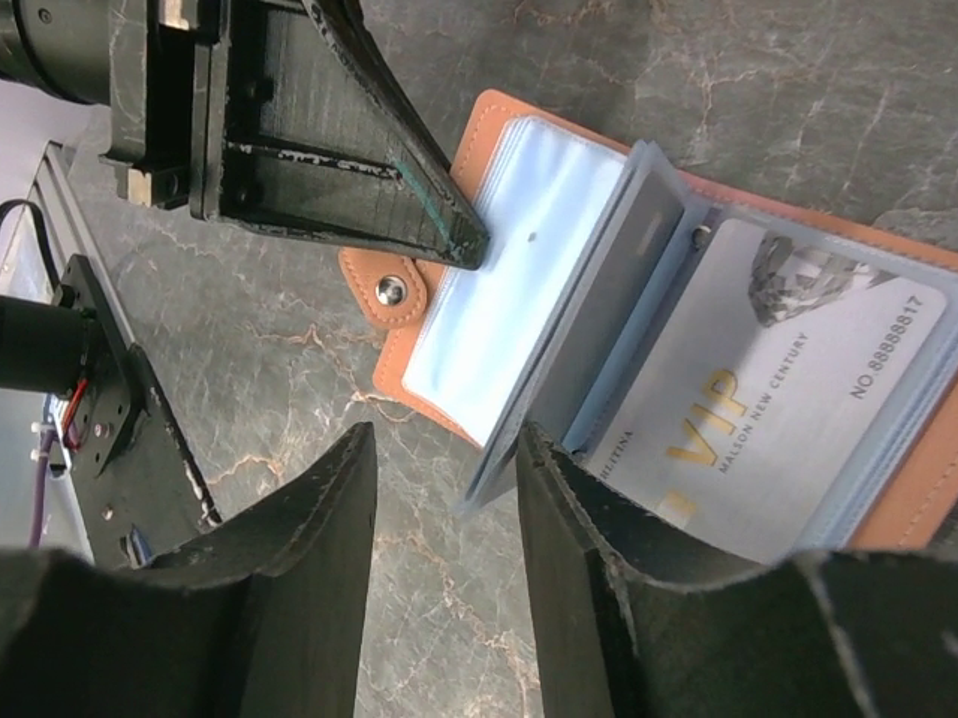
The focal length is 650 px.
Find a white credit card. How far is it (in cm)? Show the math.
Pixel: (798, 328)
Endpoints: (665, 327), (861, 438)
Size in pixels = sqrt((861 - 665)^2 + (438 - 327)^2) = 225 px
Real size ≈ 5.1 cm
Distance from the camera = focal length * real size / size in pixels = 650 * 5.1 / 225 = 14.7 cm
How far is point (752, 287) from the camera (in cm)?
16.2
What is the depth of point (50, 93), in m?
0.19
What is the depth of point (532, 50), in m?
0.24
